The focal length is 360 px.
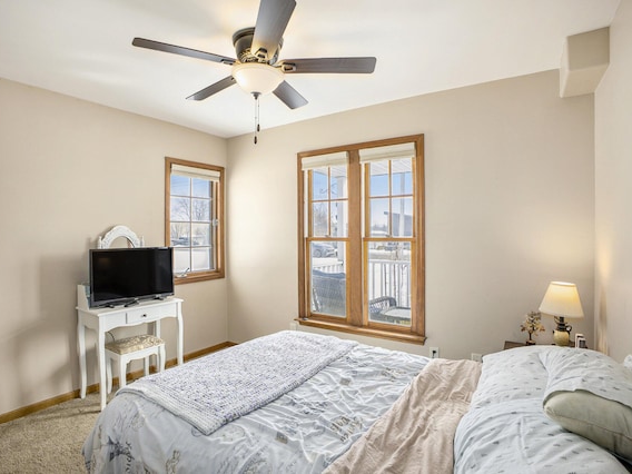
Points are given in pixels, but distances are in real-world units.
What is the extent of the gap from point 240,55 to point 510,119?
2.17 m

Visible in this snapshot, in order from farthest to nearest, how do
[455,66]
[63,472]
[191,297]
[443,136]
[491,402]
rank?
[191,297], [443,136], [455,66], [63,472], [491,402]

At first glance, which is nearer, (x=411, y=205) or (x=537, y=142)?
(x=537, y=142)

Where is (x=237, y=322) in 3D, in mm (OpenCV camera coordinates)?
(-1016, 1099, 4577)

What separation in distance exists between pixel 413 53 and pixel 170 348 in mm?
3760

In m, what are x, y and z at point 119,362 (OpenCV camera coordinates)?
(-1.68, 1.07, 3.00)

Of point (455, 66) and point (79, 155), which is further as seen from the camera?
point (79, 155)

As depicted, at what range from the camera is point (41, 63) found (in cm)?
254

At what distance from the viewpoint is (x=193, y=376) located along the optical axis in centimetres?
198

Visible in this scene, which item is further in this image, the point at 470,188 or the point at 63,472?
the point at 470,188

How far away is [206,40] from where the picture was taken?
2262mm

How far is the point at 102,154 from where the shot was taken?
11.2 feet

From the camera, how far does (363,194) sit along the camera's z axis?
12.2ft

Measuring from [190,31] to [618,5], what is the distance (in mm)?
2434

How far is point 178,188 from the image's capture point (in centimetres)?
419

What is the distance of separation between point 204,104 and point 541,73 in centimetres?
288

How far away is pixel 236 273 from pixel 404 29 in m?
3.35

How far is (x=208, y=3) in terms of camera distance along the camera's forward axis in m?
1.91

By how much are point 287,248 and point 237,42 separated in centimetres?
241

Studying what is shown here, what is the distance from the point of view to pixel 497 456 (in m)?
1.05

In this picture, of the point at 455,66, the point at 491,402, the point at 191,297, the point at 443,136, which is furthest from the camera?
the point at 191,297

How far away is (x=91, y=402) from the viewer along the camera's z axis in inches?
123

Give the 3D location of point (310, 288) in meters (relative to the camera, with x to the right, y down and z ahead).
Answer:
(-0.06, 0.59, 4.10)
